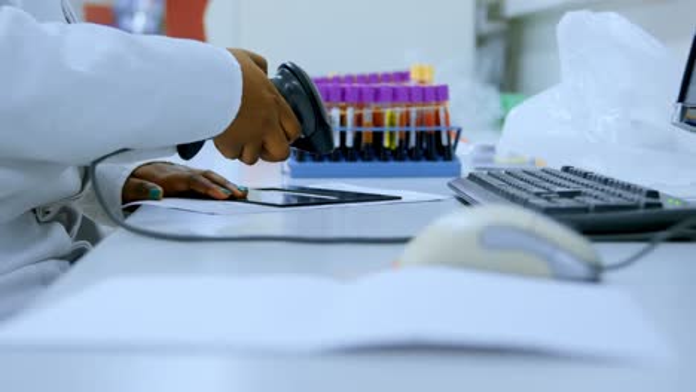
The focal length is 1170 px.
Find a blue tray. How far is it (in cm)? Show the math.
Position in the image: (372, 168)
Edge pixels: (284, 168), (460, 168)
Size in the image = 460 - 284 = 176 px
Real size ~ 20.2 cm
Distance from the camera = focal length * real size / size in the image = 1170 * 20.2 / 176 = 134.3 cm
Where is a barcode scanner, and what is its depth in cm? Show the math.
Position in the image: (301, 109)
Edge pixels: (177, 147), (323, 104)
Size in the image = sqrt((323 - 177)**2 + (147 - 104)**2) = 152 px
Real size ~ 14.0 cm
Distance from the camera = focal length * real size / size in the image = 1170 * 14.0 / 152 = 107.8 cm
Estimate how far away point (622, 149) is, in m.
1.290
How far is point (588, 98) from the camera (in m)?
1.397
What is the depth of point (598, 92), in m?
1.383
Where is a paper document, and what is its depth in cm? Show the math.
Position in the image: (250, 207)
Edge pixels: (125, 207), (449, 198)
Size in the image = sqrt((449 - 125)**2 + (207 - 198)**2) = 324 px
Real size ~ 28.5 cm
Distance from the camera = focal length * real size / size in the image = 1170 * 28.5 / 324 = 102.9 cm
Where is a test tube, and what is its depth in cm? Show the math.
Position in the image: (336, 116)
Edge pixels: (333, 85), (338, 159)
Size in the image = sqrt((338 - 333)**2 + (159 - 85)**2) = 74 px
Real size ~ 8.6 cm
Distance from the camera = focal length * real size / size in the image = 1170 * 8.6 / 74 = 136.0 cm
